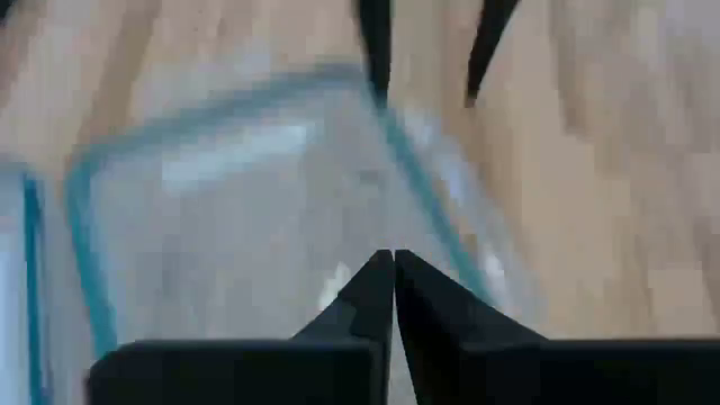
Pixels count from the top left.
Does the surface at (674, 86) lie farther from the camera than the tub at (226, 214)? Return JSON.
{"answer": true}
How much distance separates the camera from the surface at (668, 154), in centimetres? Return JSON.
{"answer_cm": 28.6}
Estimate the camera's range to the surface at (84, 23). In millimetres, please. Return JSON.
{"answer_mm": 279}
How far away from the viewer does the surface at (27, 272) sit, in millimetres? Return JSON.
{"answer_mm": 222}
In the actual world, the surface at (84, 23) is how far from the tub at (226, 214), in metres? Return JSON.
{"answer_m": 0.196}
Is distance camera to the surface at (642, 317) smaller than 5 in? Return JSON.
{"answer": false}
